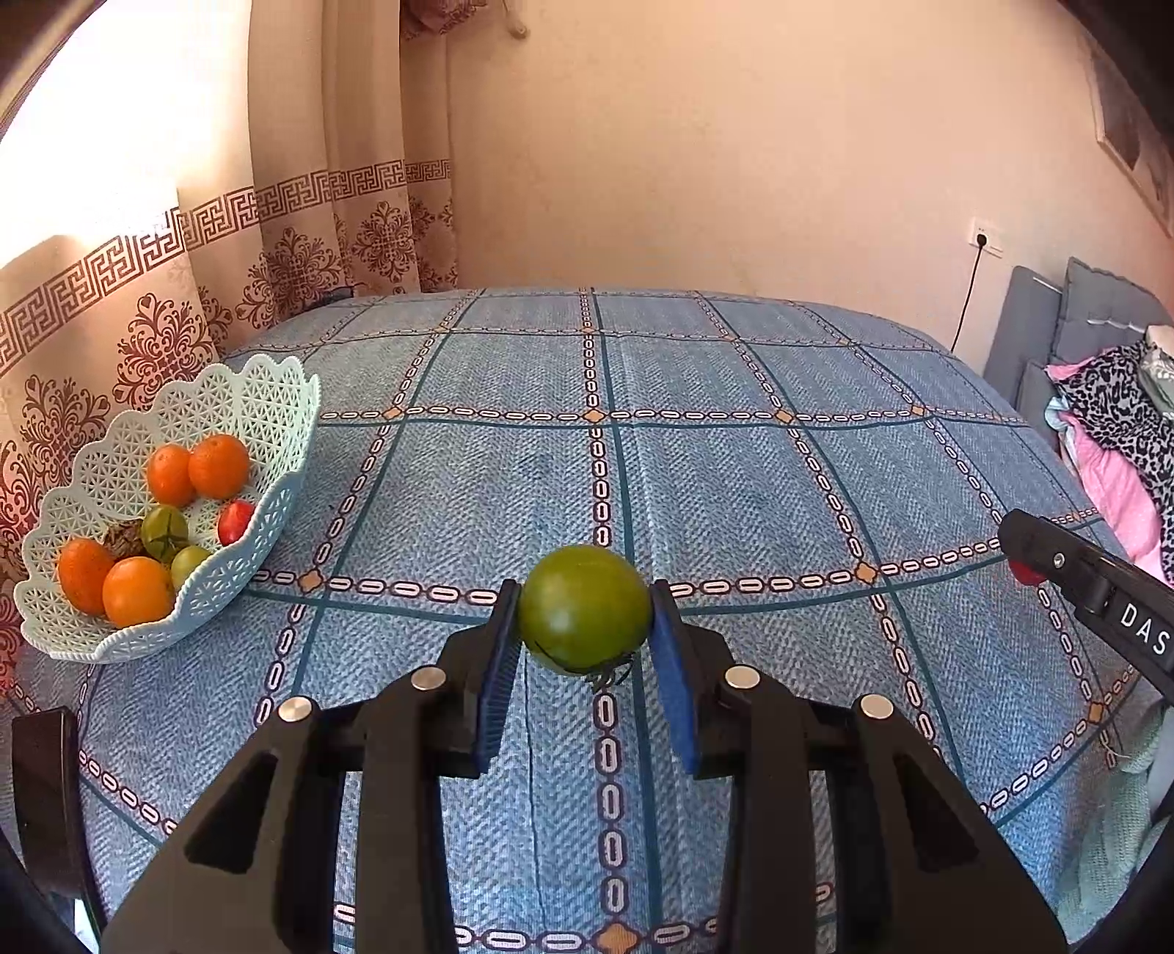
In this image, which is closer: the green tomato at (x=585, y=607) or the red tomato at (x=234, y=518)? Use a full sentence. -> In the depth comparison of the green tomato at (x=585, y=607) and the red tomato at (x=234, y=518), the closer one is the green tomato.
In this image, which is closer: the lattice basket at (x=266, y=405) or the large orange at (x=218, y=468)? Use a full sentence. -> In the depth comparison of the lattice basket at (x=266, y=405) and the large orange at (x=218, y=468), the closer one is the large orange.
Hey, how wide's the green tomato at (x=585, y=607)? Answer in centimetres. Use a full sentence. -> A gripper closing on the green tomato at (x=585, y=607) needs an opening of about 3.3 cm.
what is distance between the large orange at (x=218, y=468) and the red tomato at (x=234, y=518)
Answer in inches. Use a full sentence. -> The straight-line distance between the large orange at (x=218, y=468) and the red tomato at (x=234, y=518) is 1.9 in.
